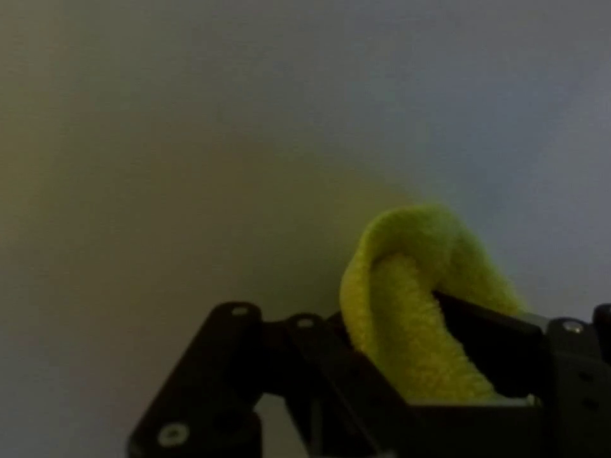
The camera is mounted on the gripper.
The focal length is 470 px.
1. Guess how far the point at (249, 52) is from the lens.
about 13.8 cm
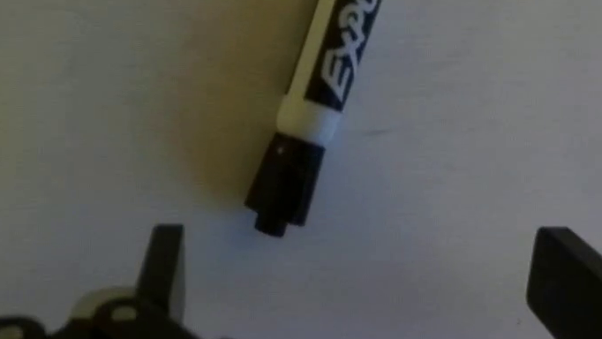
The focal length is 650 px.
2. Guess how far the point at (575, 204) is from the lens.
about 22.3 cm
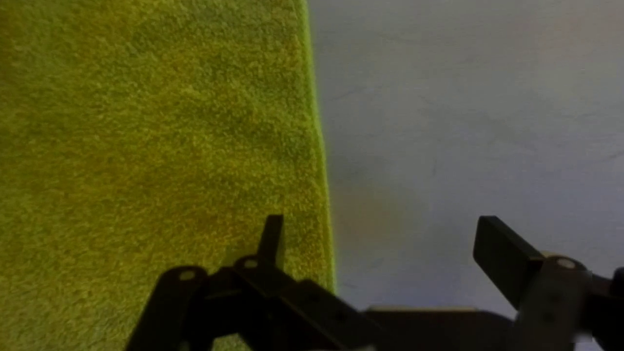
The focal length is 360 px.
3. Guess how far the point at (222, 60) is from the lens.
about 15.4 cm
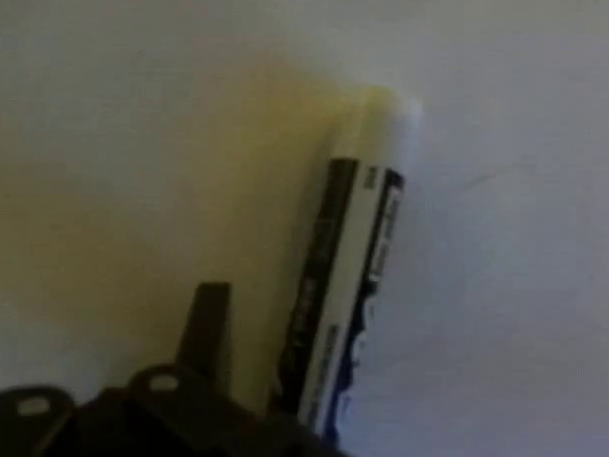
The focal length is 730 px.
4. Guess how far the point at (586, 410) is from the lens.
about 19.0 cm
